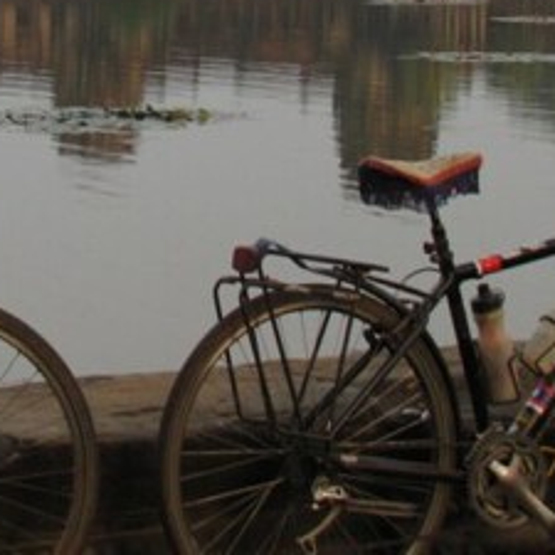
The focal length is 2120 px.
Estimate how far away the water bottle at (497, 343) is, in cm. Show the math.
Opposite edges: (484, 282), (506, 404)
Actual size ≈ 28.5 cm
Size in the image = √((506 − 484)² + (404 − 282)²) = 124 px
Depth = focal length × actual size ÷ size in the image = 2120 × 28.5 ÷ 124 = 487.3 cm
